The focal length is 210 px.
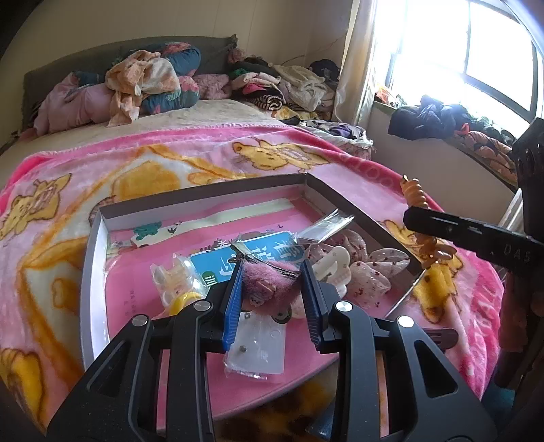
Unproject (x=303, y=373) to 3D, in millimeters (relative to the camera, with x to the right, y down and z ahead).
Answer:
(24, 117, 123)

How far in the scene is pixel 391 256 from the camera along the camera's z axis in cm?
18.7

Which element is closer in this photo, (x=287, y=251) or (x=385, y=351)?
(x=385, y=351)

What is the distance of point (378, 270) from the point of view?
178mm

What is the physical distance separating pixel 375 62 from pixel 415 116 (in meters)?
0.589

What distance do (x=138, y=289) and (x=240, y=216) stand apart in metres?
0.152

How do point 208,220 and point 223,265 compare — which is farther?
point 208,220

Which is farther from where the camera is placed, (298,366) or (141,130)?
(141,130)

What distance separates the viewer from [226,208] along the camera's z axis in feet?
0.887

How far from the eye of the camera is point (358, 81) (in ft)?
4.536

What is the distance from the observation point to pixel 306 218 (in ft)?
0.937

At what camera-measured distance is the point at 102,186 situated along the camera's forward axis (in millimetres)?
273

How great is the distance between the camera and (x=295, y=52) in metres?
1.852

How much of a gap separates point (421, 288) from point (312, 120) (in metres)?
1.559

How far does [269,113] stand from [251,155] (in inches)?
45.52

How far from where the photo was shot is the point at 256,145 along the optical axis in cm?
50.9

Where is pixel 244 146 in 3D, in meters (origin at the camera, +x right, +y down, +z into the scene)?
(-0.067, -0.173, 0.490)
